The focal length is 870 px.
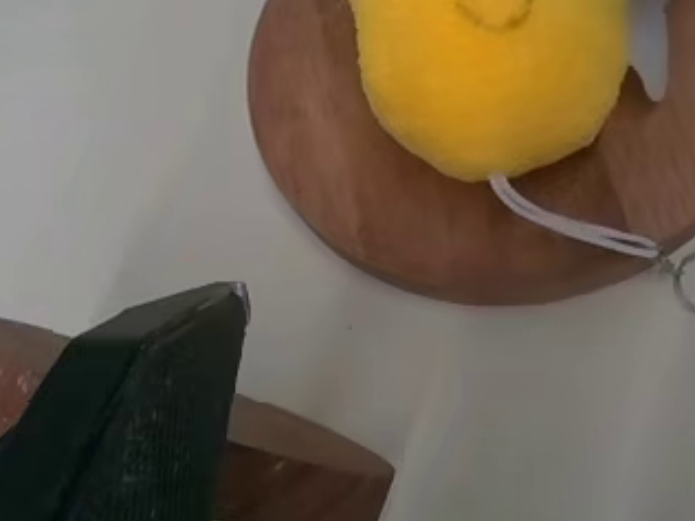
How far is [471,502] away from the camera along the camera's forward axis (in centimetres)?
19.5

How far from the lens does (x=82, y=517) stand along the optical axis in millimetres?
67

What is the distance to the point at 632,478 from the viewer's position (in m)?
0.18

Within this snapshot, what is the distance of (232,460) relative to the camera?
0.387 feet

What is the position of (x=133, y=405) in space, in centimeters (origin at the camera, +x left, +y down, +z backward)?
(1.8, 1.2, -7.6)

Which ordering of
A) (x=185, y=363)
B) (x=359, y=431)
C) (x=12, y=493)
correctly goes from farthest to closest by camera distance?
(x=359, y=431) > (x=185, y=363) > (x=12, y=493)

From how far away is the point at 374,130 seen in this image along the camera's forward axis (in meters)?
0.22

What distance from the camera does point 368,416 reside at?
0.21 metres

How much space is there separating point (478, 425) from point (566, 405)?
21mm

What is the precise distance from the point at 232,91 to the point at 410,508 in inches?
5.01

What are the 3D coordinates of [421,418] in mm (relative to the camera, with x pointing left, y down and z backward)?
(-18, 37, -205)

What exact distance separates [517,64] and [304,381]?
9.5cm

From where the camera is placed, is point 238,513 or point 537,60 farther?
point 537,60

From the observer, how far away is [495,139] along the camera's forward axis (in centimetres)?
17.6

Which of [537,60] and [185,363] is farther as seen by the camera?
[537,60]

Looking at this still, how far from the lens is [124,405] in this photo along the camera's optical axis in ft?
0.24

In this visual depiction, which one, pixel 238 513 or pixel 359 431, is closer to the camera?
pixel 238 513

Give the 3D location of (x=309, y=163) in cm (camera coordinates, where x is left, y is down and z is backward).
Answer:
(0.9, -2.5, -22.6)

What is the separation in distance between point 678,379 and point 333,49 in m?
0.12

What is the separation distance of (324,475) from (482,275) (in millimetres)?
90

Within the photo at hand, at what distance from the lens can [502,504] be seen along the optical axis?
192 millimetres

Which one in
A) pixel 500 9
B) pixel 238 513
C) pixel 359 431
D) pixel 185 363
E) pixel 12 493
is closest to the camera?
pixel 12 493

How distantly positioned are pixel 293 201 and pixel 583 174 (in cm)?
7.5
